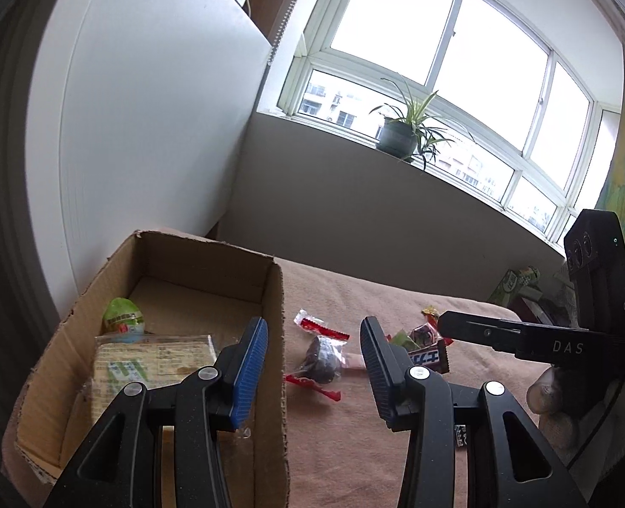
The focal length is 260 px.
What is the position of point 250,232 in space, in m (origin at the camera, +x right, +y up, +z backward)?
(-0.198, 0.069, -0.827)

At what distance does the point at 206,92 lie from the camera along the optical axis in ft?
1.137

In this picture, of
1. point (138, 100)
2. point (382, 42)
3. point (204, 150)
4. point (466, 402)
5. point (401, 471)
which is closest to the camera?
point (466, 402)

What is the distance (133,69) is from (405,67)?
152.0 cm

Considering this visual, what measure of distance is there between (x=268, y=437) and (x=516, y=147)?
2.087m

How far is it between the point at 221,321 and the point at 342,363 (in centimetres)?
13.4

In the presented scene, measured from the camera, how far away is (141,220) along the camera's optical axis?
11.85 inches

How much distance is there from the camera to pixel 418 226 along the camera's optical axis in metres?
0.803

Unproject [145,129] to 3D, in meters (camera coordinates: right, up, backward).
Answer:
(-0.194, 0.145, -0.234)

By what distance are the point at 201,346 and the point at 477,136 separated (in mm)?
1796

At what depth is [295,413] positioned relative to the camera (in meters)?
0.200

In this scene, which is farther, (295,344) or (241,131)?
(241,131)

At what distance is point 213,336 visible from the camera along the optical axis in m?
0.235

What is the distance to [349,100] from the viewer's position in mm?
1289

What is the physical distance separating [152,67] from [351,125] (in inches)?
52.89

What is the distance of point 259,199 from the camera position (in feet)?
2.542

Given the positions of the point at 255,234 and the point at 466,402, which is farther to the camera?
the point at 255,234

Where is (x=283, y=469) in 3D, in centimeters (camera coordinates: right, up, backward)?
(-1.7, -12.0, -11.0)

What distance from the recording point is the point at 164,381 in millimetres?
148

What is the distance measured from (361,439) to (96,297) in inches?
10.47

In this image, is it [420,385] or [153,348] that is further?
[153,348]

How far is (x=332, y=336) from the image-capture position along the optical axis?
0.269 meters

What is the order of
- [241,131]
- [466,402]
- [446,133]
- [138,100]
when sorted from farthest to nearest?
1. [446,133]
2. [241,131]
3. [138,100]
4. [466,402]
